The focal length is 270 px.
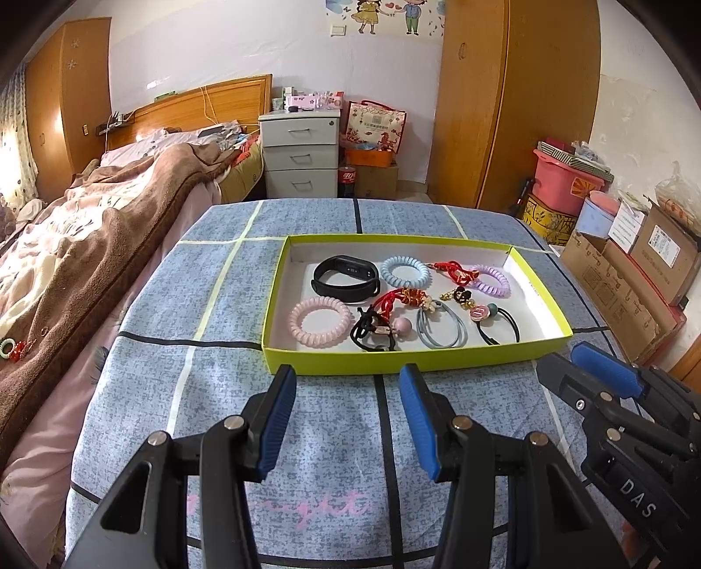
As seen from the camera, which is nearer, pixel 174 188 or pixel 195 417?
pixel 195 417

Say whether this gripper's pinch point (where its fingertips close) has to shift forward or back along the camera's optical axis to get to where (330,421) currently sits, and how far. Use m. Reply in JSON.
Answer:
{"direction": "forward", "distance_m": 0.042}

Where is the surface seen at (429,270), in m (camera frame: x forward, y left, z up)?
(0.297, -0.095, 0.036)

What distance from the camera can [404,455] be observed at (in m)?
0.153

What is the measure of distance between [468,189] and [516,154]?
299 millimetres

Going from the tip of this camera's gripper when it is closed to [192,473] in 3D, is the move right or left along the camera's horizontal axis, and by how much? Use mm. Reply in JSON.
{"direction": "left", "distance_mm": 49}

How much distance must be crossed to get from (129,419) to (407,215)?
42.2 cm

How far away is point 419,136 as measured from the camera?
4.962 feet

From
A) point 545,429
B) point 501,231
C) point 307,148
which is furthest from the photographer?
point 307,148

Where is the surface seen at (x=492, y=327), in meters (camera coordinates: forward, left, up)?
(0.236, -0.143, -0.025)

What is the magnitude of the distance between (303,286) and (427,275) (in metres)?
0.129

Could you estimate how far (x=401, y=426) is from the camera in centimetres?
16.8

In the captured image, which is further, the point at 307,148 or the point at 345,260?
the point at 307,148

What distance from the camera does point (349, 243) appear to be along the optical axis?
11.39 inches

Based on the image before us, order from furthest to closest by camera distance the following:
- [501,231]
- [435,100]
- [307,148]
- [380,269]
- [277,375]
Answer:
1. [435,100]
2. [307,148]
3. [501,231]
4. [380,269]
5. [277,375]

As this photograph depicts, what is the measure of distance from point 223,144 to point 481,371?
5.047 feet

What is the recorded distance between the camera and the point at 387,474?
145 mm

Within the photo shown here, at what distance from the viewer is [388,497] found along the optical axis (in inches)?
5.22

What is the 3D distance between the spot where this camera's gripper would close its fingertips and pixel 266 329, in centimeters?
8.3

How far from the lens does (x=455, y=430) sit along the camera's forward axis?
7.3 centimetres

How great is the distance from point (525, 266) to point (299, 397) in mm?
285

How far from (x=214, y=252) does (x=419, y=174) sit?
1.765 metres

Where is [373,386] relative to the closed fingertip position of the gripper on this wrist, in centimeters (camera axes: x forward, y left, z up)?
(6.3, -2.0, -2.9)

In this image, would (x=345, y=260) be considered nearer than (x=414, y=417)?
No

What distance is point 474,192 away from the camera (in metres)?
1.016

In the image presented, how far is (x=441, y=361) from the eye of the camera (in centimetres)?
18.8

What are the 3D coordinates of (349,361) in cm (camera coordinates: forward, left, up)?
(18.3, -0.2, -4.1)
